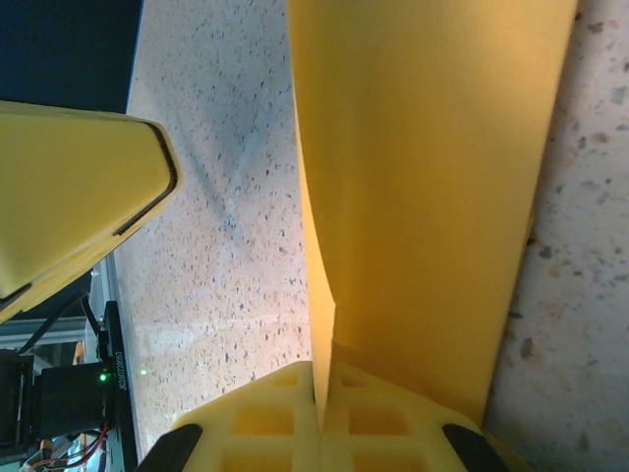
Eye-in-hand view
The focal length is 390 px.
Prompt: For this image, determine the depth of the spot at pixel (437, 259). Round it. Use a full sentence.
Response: The distance between the lens and the spot at pixel (437, 259) is 0.08 metres.

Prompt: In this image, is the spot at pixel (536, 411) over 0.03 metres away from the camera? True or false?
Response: True

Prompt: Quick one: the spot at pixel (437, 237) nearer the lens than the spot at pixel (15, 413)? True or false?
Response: True

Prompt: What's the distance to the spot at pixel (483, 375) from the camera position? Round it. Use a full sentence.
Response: The depth of the spot at pixel (483, 375) is 0.07 metres.

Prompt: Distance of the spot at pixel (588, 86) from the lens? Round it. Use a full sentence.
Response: Relative to the camera, the spot at pixel (588, 86) sits at a depth of 0.06 metres.

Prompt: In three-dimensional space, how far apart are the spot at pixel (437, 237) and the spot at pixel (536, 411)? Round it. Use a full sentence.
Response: The spot at pixel (536, 411) lies at a distance from the spot at pixel (437, 237) of about 0.04 metres.

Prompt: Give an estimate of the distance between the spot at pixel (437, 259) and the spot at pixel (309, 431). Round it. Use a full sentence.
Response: Between the spot at pixel (437, 259) and the spot at pixel (309, 431), the distance is 0.04 metres.

